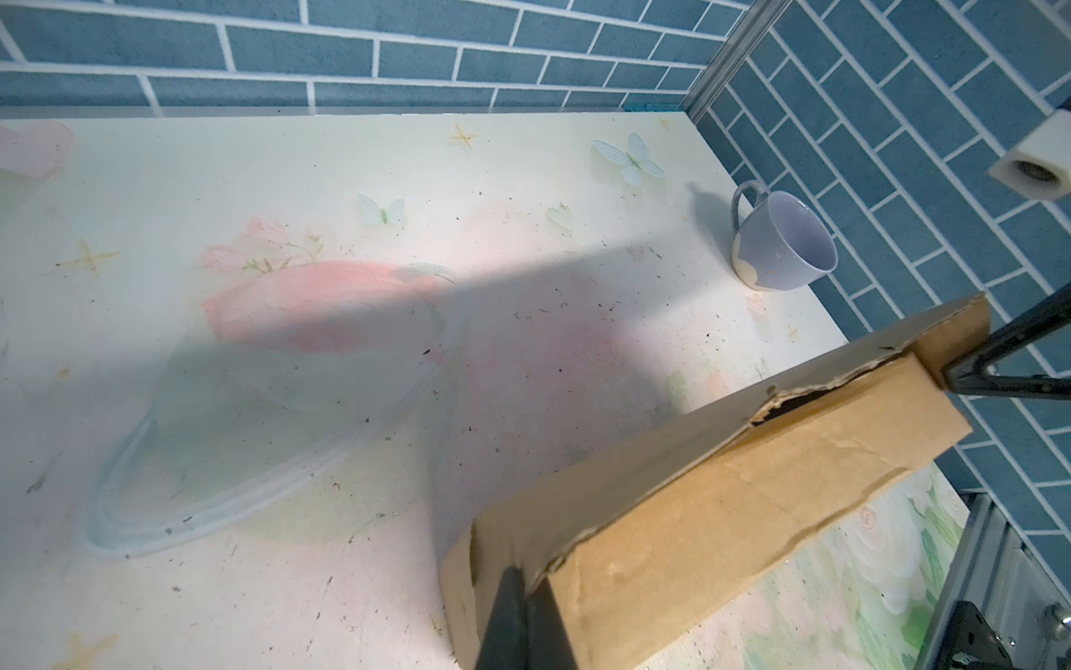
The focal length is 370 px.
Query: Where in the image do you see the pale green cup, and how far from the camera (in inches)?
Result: I can't find the pale green cup in this picture.
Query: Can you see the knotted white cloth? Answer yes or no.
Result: no
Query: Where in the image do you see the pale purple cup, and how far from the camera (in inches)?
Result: <779, 244>, 18in
